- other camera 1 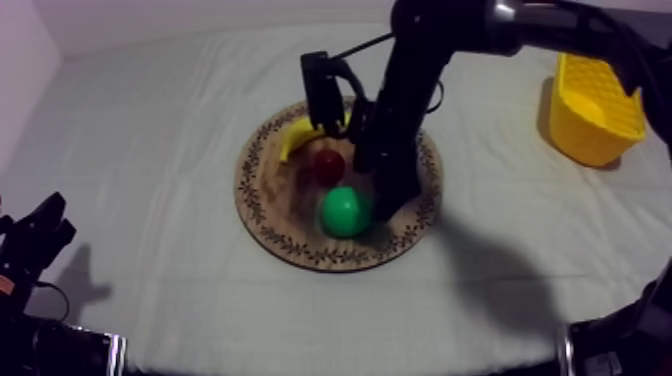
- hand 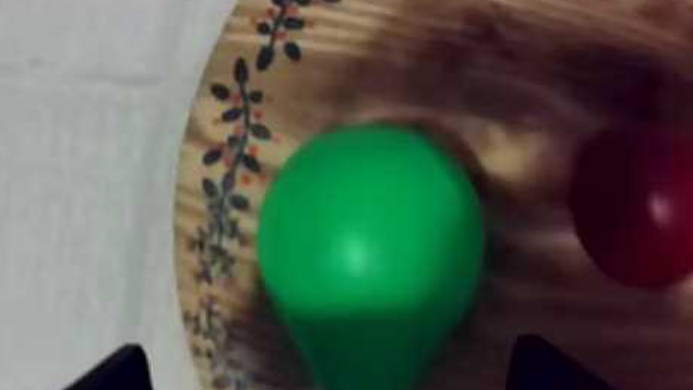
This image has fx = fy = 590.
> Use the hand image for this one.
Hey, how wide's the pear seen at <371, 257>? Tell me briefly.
roughly 58 mm
